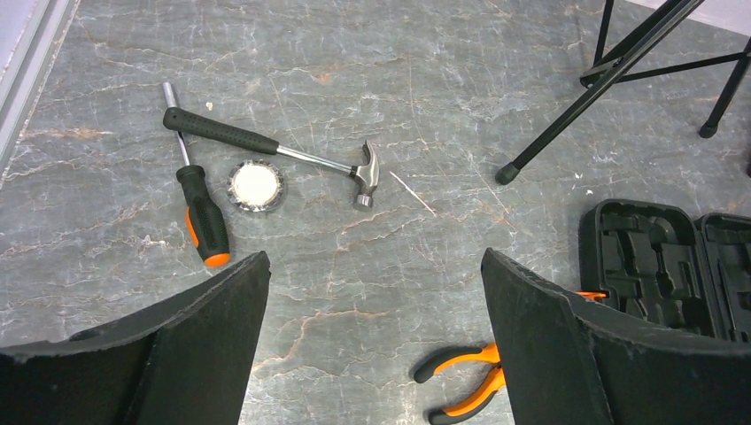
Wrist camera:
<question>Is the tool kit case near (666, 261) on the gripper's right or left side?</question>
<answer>right</answer>
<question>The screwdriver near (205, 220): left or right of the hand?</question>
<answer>left</answer>
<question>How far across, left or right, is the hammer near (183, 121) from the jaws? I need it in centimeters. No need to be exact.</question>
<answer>left 18</answer>
